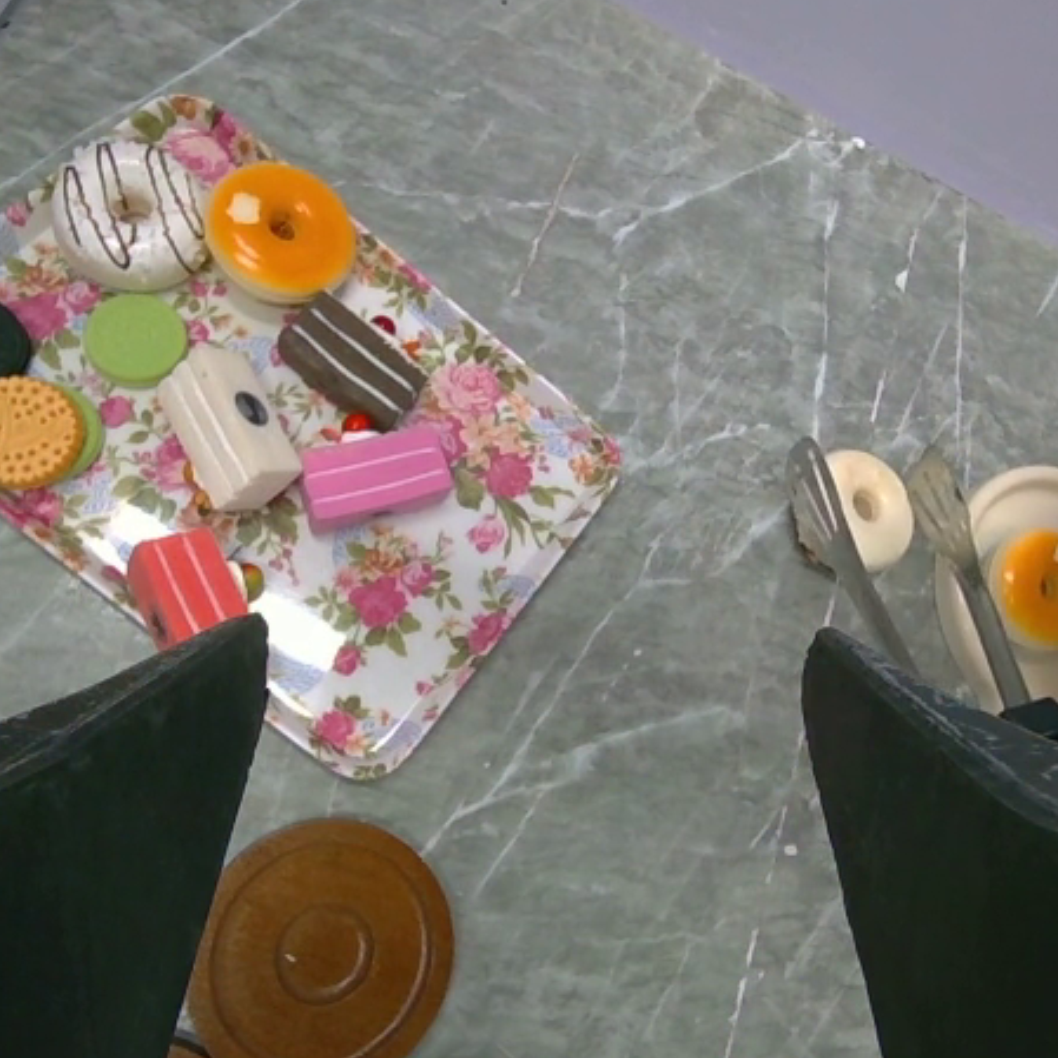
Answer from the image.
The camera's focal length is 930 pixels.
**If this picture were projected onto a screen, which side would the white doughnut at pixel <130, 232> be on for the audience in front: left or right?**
left

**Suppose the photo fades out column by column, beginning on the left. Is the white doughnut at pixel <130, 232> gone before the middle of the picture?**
yes

